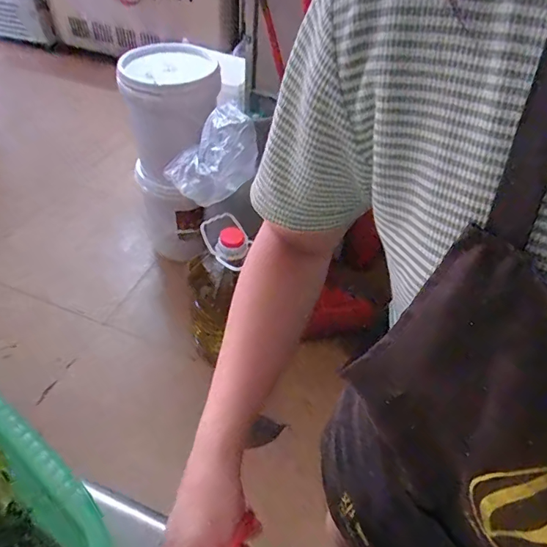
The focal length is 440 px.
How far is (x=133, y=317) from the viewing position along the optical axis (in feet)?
5.20

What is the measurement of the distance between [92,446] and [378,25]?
1365 millimetres

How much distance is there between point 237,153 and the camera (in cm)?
109.5

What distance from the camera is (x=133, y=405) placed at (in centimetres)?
137.4

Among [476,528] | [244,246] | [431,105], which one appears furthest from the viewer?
[244,246]

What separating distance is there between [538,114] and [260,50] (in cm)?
125.5

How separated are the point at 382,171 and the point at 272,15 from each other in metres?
1.13

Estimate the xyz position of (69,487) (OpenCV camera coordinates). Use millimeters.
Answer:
(-153, 161, 330)

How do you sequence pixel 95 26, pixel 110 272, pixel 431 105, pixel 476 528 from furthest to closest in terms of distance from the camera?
1. pixel 95 26
2. pixel 110 272
3. pixel 476 528
4. pixel 431 105

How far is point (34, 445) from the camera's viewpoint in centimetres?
34.5

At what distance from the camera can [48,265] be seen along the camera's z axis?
1.53 metres

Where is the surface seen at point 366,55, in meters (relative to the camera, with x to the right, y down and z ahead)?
(0.047, -0.111, 0.224)

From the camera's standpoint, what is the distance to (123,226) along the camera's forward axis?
1684 mm

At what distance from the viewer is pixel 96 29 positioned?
233.1cm

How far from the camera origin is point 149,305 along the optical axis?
1614 millimetres

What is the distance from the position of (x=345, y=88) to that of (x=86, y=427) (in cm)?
133.7

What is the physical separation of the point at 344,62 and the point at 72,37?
2.63 m

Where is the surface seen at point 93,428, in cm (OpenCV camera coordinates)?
(-53.5, 46.1, 130.8)

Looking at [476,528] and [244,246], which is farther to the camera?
[244,246]

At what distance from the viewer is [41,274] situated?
5.057 ft

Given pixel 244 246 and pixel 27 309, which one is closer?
pixel 244 246

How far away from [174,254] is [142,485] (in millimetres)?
771

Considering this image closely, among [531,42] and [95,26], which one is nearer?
[531,42]
